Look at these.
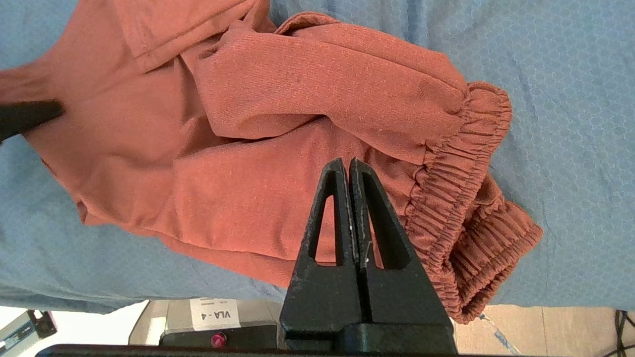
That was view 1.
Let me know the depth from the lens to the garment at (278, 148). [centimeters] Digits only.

24.0

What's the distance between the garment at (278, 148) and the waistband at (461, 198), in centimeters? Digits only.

13.2

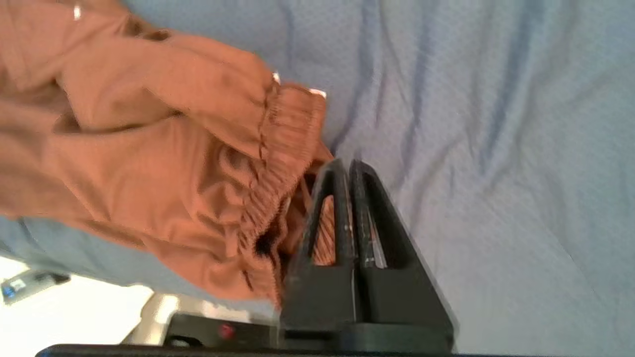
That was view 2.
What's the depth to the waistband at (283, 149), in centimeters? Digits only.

23.3

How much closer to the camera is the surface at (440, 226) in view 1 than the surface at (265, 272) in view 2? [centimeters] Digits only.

3.6

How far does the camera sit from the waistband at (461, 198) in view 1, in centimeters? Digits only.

20.3

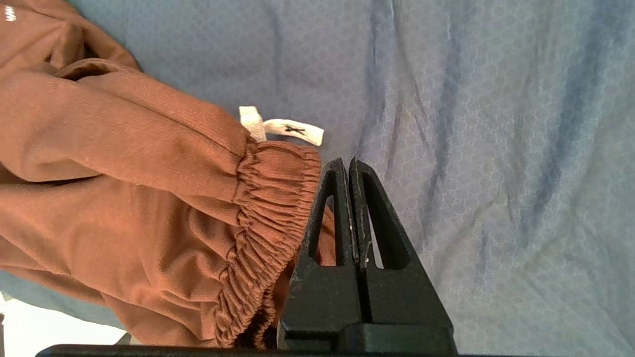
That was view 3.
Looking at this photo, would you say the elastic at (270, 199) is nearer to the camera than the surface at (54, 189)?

Yes

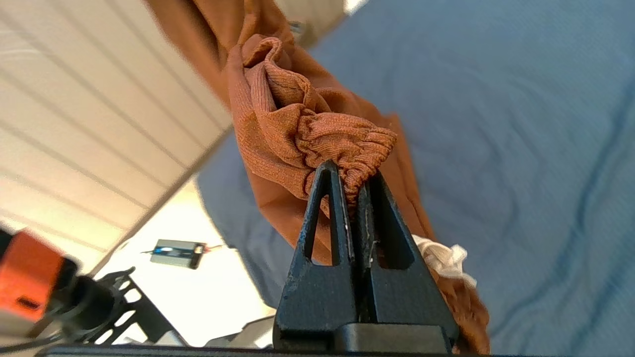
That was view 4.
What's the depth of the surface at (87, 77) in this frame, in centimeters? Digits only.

104.9

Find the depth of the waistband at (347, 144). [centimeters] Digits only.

11.8

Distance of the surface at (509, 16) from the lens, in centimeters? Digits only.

60.0

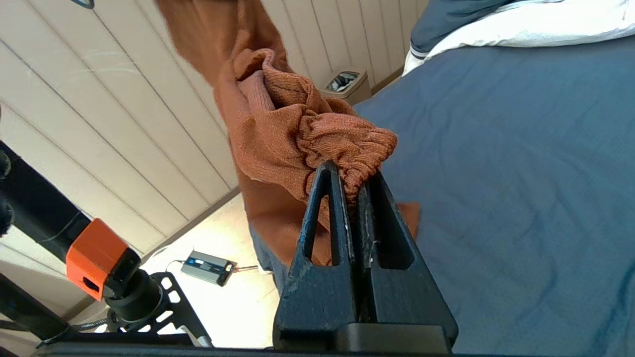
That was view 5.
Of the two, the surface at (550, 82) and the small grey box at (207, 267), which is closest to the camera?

surface at (550, 82)

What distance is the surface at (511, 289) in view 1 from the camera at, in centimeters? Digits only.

28.3

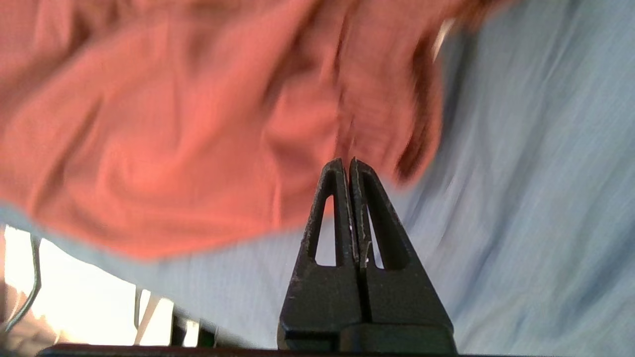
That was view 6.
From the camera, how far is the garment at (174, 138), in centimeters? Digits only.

23.2

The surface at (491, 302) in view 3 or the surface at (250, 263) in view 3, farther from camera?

surface at (491, 302) in view 3

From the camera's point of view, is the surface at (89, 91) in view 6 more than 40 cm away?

No

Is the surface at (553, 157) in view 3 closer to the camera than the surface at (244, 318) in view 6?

Yes

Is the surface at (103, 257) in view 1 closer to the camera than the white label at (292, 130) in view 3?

No

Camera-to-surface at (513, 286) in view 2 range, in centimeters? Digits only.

25.0

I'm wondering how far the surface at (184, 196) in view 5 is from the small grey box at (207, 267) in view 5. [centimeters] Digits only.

34.4

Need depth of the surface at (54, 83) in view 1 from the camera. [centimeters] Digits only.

31.4

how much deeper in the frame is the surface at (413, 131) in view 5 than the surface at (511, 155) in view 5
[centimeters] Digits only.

11.9

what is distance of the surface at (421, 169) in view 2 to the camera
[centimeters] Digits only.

26.2

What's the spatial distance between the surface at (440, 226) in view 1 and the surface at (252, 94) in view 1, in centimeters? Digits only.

14.6

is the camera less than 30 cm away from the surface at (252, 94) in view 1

Yes

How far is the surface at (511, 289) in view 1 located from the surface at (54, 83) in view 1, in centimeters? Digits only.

48.0

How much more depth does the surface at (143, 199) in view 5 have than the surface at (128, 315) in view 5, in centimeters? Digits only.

73.6

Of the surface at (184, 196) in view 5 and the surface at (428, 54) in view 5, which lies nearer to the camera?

surface at (428, 54) in view 5

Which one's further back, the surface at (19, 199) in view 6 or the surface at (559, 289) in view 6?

surface at (19, 199) in view 6

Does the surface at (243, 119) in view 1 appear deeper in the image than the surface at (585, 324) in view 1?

No

